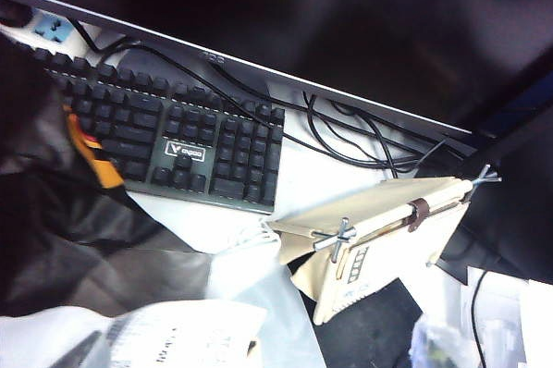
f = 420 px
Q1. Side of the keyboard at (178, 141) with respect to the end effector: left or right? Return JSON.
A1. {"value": "left"}

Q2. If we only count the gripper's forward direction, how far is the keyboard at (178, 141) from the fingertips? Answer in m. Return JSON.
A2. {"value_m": 0.365}

